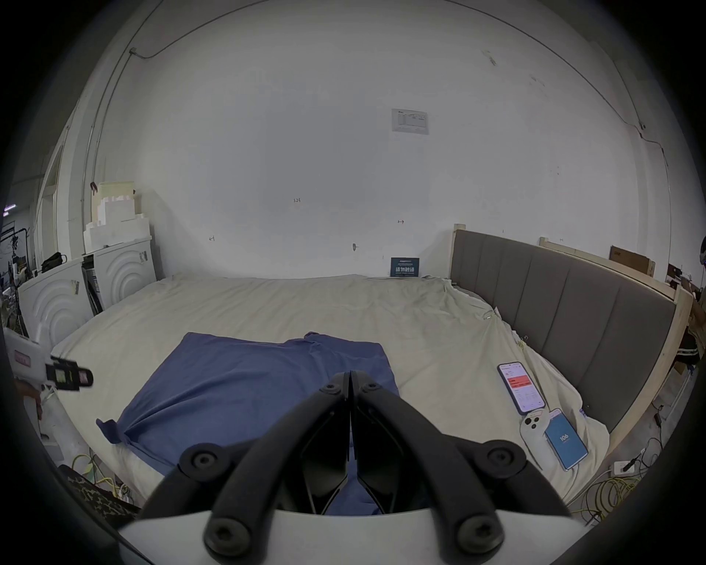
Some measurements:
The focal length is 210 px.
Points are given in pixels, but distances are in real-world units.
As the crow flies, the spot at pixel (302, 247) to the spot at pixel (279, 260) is 6.8 in.
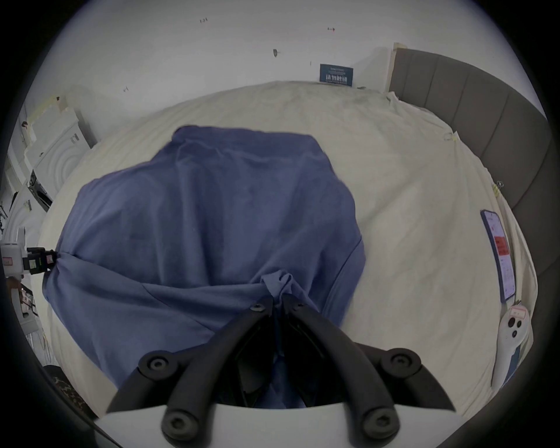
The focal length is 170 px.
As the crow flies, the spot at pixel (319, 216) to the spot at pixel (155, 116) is 35.6 in.
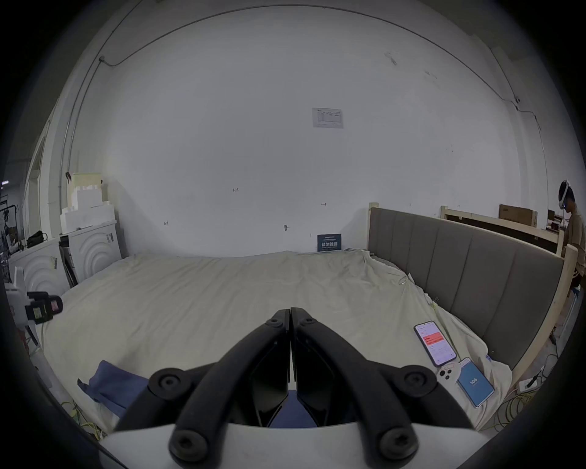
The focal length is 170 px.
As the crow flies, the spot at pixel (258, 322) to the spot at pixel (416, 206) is 56.3 in.
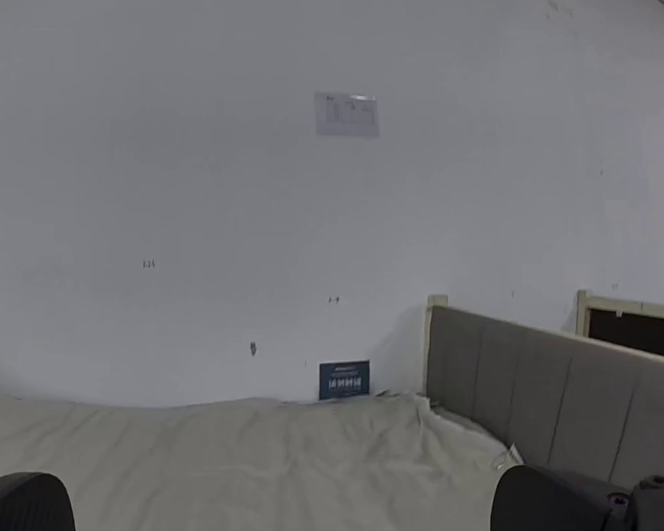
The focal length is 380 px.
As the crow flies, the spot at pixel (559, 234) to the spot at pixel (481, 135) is 21.6 in.
